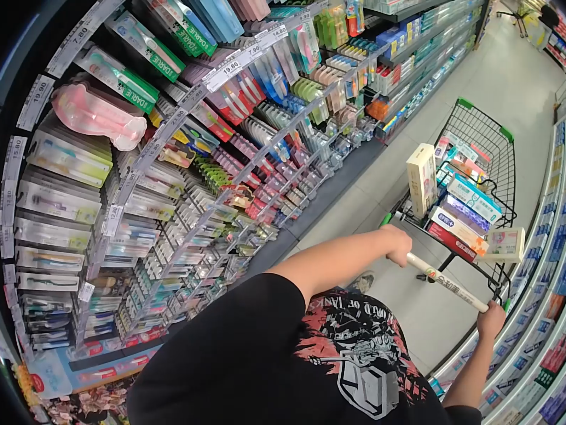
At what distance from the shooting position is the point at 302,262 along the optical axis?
335 millimetres

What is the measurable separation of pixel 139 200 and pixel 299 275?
0.480 m

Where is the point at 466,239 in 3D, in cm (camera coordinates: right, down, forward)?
(55.2, 7.7, 48.0)

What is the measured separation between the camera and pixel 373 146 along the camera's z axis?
1.304 metres

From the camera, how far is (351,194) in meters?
1.383

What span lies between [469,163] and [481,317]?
0.771 m

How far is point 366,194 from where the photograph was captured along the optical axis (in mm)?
1359

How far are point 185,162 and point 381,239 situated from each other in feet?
1.960

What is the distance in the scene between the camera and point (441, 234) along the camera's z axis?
0.536 meters

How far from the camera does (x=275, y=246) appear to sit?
1.278 m

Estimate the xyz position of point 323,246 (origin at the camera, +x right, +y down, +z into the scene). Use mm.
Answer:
(68, 57, 361)

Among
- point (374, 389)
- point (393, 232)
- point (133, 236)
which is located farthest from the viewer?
point (133, 236)

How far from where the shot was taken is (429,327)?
1.040 m

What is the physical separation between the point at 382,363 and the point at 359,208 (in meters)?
1.188

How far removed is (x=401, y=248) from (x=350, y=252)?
18.3 cm

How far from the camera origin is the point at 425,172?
53.5cm

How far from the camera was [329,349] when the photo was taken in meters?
0.219

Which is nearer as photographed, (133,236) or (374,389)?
(374,389)

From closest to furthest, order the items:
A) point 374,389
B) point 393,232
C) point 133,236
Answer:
point 374,389 → point 393,232 → point 133,236

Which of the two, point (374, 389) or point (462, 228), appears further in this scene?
point (462, 228)

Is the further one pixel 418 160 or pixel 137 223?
pixel 137 223

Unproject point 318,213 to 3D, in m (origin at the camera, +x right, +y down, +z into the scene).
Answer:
(0.226, 0.007, 1.374)

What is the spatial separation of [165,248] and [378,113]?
124.2cm
